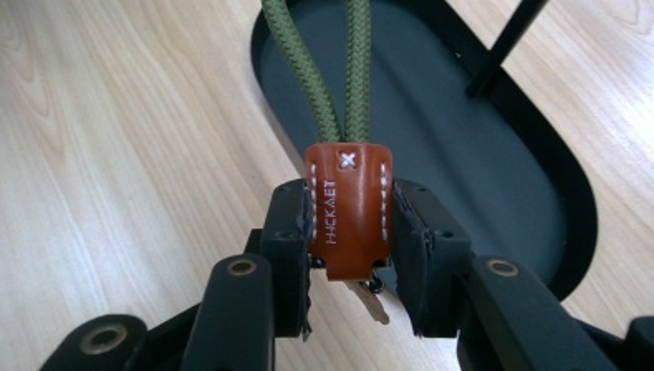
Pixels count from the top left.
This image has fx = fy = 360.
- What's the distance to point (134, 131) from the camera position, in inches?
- 11.4 inches
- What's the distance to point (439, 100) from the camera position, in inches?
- 11.1 inches
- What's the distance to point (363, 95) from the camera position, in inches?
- 3.6 inches
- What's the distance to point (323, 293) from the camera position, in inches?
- 10.0 inches
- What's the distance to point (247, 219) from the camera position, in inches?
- 10.5 inches
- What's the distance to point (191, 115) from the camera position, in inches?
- 11.4 inches
